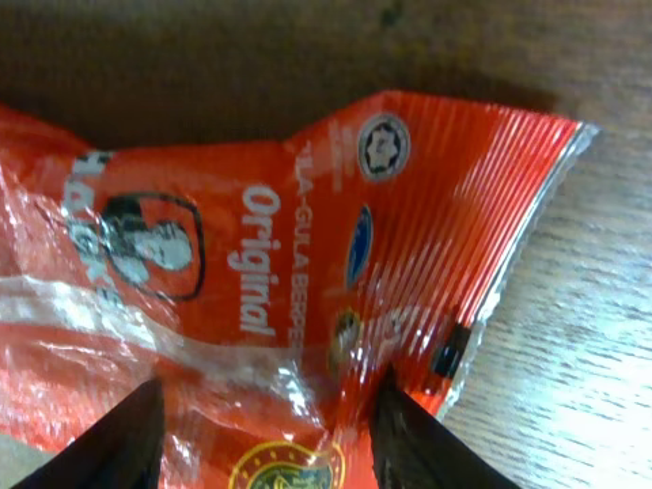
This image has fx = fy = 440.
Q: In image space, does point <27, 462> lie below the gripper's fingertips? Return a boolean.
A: True
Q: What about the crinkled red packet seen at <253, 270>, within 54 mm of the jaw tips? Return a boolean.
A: True
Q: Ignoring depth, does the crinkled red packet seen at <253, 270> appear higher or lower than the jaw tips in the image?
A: Higher
